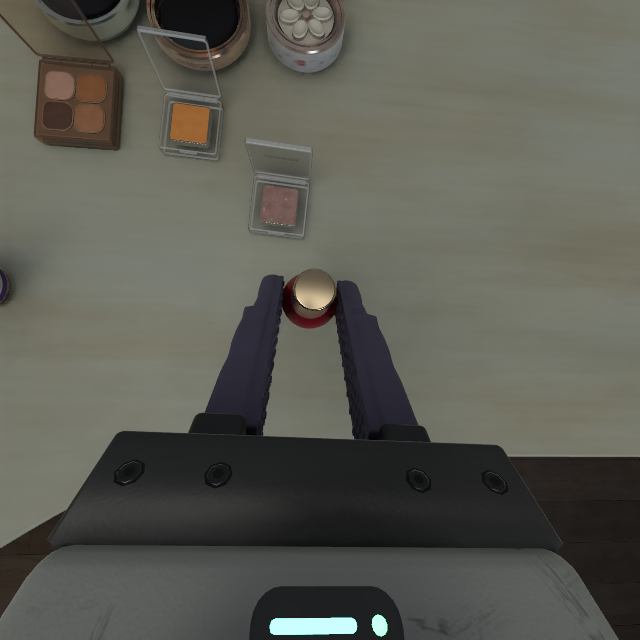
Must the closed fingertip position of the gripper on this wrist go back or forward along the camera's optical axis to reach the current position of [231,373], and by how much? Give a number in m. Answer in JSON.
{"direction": "back", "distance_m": 0.076}

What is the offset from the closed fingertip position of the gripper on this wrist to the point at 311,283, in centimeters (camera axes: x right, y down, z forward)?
(0.3, 0.2, -5.4)

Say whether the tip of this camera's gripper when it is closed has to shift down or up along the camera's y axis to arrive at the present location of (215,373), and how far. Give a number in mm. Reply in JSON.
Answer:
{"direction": "down", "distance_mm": 55}

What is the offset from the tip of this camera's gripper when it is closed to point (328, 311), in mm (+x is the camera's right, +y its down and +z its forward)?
(10, 12, -17)

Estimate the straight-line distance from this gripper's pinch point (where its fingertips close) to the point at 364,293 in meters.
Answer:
0.07

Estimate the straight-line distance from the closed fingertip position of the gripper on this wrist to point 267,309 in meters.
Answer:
0.05

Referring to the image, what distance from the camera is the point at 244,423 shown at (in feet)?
0.24

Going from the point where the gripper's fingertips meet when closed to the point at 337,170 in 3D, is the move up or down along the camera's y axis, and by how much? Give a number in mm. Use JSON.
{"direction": "up", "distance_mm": 100}

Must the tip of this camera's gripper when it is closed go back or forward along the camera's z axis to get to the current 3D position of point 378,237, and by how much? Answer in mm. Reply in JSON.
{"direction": "forward", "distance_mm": 65}

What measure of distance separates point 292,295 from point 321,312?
0.01 metres

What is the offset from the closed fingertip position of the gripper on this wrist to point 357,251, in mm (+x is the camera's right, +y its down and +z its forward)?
(35, -37, 63)

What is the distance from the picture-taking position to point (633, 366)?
0.24 m

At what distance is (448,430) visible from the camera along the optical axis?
0.23m

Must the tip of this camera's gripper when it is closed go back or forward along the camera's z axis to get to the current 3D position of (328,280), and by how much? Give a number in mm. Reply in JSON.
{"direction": "back", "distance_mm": 53}

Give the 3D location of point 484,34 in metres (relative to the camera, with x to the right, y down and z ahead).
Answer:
(0.134, -0.233, 0.245)

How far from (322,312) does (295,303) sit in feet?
0.04

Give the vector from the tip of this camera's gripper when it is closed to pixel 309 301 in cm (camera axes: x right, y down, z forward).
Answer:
(0.2, 0.9, -5.4)

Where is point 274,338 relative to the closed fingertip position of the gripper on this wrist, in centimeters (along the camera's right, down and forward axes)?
(-1.2, 2.3, -5.2)

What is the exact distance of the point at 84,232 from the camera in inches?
8.48

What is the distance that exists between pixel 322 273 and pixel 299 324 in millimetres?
44
